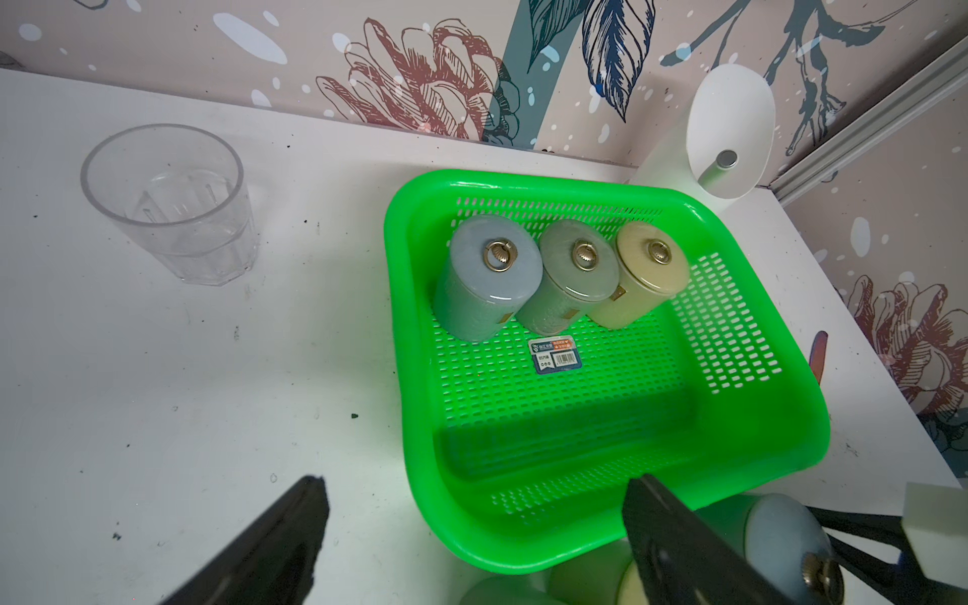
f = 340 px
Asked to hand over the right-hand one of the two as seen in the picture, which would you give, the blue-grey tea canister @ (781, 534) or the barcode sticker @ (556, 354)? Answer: the blue-grey tea canister
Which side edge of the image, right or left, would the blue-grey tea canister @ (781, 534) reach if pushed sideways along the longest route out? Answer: left
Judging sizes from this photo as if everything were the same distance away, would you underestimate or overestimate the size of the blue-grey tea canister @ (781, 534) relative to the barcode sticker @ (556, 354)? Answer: overestimate
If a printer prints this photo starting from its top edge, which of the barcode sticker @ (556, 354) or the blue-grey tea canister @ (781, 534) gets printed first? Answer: the barcode sticker
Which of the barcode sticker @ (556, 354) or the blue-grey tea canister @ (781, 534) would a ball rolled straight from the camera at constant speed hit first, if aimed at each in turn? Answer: the blue-grey tea canister
